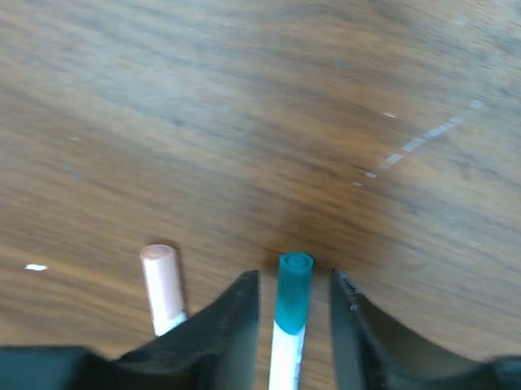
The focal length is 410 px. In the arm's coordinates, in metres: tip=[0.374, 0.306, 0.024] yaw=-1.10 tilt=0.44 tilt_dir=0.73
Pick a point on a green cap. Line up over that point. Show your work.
Green cap: at (295, 266)
Going straight down, the gripper lands at: (292, 277)
Offset right in the picture: about 0.001 m
Offset up in the picture: about 0.004 m
Picture right, in the arm's axes = (cos(yaw), sin(yaw)) = (cos(-1.10), sin(-1.10)) = (0.454, -0.891)
Picture up, in the arm's axes = (-sin(yaw), cos(yaw)) = (0.891, 0.454)
Move = offset right * picture right + offset up * picture up = 0.001 * (0.454, -0.891) + 0.004 * (0.891, 0.454) = (0.004, 0.001) m
Target = tip + move = (0.374, 0.306) + (0.004, 0.001) = (0.378, 0.307) m
Distance to move = sqrt(0.004^2 + 0.001^2) = 0.004 m
Lined up already (within 0.02 m)? 0.004 < 0.02, so yes
